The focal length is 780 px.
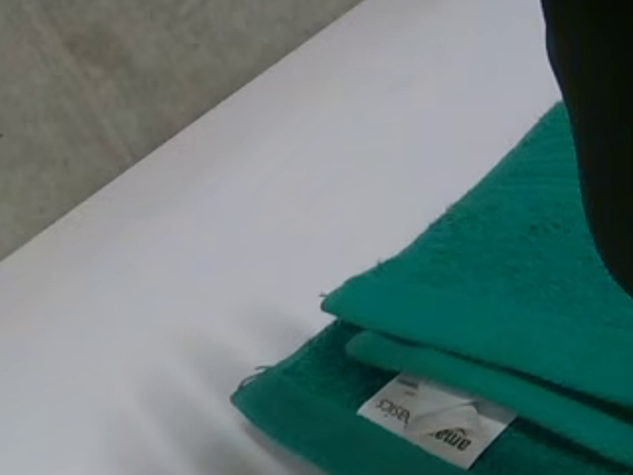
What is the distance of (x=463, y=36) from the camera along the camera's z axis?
1.714 ft

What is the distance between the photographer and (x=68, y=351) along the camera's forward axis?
0.421m

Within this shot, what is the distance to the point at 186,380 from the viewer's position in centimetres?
33.7

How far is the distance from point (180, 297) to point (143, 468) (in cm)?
12.1

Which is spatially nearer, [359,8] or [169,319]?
[169,319]

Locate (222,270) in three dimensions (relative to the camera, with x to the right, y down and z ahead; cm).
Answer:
(-5.0, 1.7, 40.9)

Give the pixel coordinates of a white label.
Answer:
(438, 418)

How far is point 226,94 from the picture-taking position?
2.339 ft

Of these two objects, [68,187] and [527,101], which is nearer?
[527,101]

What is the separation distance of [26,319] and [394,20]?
37.4 centimetres

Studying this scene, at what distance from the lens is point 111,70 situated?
2.160 feet

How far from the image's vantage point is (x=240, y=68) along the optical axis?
2.349ft

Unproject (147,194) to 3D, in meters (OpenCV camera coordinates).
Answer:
(-0.129, -0.033, 0.582)

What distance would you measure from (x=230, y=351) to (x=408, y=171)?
13.2 centimetres

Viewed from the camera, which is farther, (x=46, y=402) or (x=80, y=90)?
(x=80, y=90)

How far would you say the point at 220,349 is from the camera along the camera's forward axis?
1.131 feet

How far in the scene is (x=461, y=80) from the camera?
46.2 centimetres

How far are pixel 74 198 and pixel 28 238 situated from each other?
52 mm
